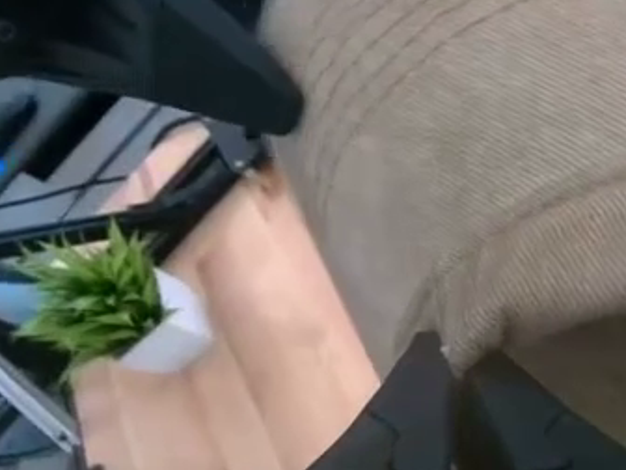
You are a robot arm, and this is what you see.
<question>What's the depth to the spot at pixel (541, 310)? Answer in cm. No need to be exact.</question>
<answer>Around 9 cm.</answer>
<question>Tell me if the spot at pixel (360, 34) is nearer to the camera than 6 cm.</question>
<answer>No.</answer>
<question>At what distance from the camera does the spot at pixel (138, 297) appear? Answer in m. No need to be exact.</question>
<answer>Around 0.50 m.</answer>
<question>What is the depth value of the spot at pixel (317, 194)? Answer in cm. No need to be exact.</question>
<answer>Around 14 cm.</answer>
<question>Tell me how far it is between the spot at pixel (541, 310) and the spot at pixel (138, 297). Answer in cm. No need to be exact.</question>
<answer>Around 45 cm.</answer>
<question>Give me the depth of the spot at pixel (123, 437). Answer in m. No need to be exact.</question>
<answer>Around 0.60 m.</answer>
